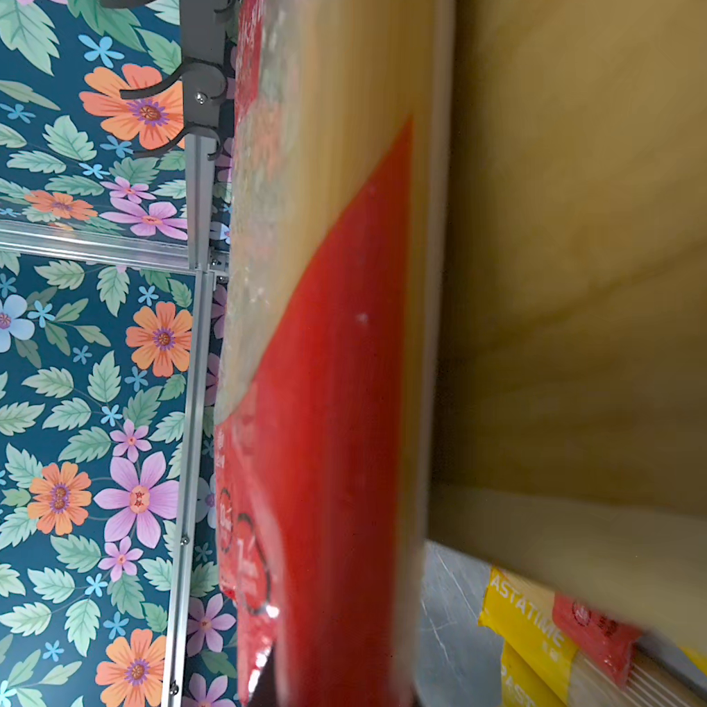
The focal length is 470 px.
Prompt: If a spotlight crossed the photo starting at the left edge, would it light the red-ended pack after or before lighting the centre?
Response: After

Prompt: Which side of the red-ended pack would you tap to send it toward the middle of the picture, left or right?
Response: Right

